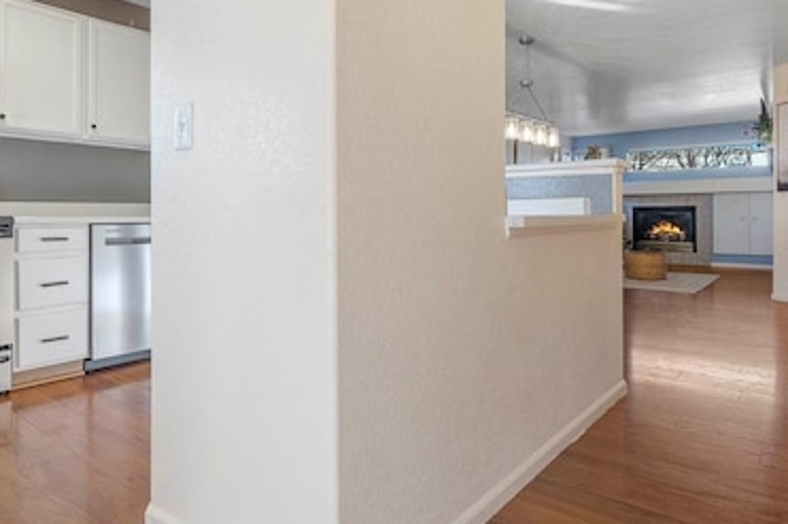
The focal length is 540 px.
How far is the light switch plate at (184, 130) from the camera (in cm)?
150.6
